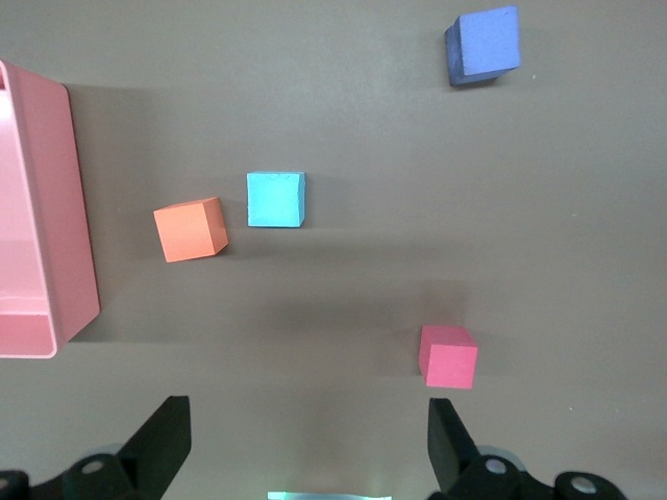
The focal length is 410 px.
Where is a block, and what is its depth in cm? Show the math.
Pixel: (483, 39)
Edges: (447, 52), (518, 39)
Size in pixels = √((518 − 447)² + (52 − 39)²) = 72 px
Actual size ≈ 7.4 cm
Depth = focal length × actual size / size in pixels = 410 × 7.4 / 72 = 42.1 cm
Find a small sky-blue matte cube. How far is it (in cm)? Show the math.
Pixel: (276, 193)
Edges: (276, 172), (276, 226)
Size in pixels = 226 − 172 = 54 px
Actual size ≈ 6.1 cm
Depth = focal length × actual size / size in pixels = 410 × 6.1 / 54 = 46.3 cm
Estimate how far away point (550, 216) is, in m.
0.52
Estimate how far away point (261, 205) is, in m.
0.46
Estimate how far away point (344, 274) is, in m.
0.54
